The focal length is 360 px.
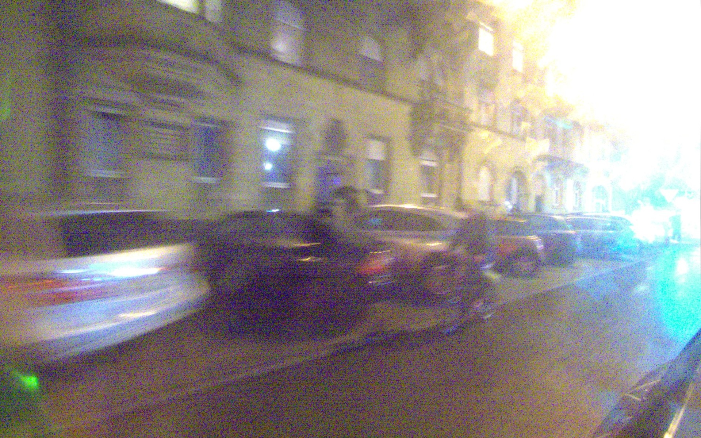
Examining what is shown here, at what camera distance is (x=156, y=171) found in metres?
8.97

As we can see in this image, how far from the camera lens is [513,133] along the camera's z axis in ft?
65.7

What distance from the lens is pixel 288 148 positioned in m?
12.2

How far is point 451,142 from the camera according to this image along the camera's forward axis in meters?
16.3

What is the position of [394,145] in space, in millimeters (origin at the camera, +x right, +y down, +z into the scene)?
(1919, -2604, 14210)

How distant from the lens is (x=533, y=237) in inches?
366

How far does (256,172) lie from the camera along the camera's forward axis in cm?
1061

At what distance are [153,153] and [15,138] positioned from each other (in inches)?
99.7

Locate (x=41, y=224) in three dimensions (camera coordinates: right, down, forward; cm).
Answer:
(-234, 7, 279)

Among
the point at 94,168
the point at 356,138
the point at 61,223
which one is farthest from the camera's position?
the point at 356,138

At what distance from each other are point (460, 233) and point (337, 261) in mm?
1889

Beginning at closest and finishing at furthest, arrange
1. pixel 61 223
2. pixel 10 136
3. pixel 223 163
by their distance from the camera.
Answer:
pixel 61 223
pixel 10 136
pixel 223 163

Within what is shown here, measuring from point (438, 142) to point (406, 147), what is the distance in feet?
6.89

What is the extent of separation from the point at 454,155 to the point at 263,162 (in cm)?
922

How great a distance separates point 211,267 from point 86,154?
524 cm

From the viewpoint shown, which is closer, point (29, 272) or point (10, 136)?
point (29, 272)

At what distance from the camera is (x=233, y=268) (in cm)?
509

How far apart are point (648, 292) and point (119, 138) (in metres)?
12.1

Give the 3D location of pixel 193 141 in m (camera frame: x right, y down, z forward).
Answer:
(-3.98, -1.85, 9.47)

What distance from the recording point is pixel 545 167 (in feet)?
74.6

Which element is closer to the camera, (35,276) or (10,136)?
(35,276)

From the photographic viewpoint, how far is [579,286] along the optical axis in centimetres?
794

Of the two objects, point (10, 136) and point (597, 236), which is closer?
point (10, 136)
